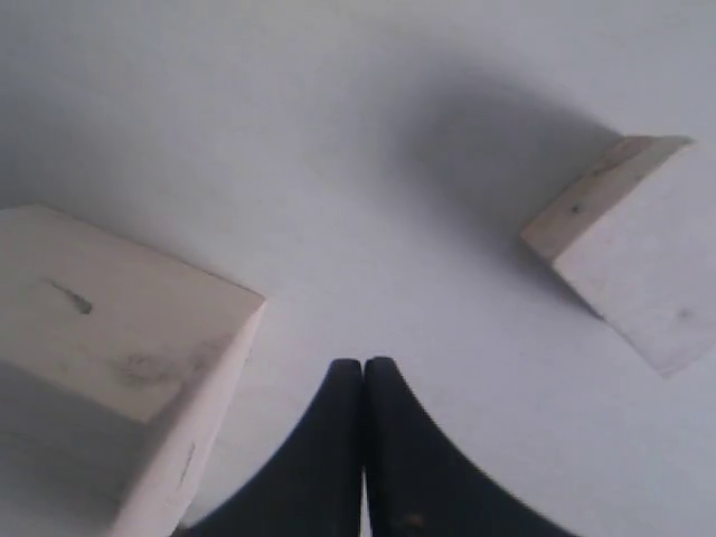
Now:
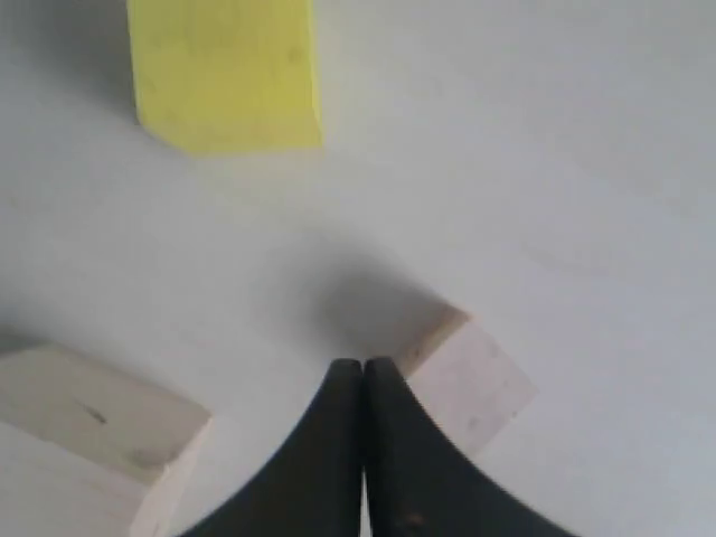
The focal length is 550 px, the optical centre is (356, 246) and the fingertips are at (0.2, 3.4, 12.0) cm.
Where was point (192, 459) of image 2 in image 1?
[242, 355]
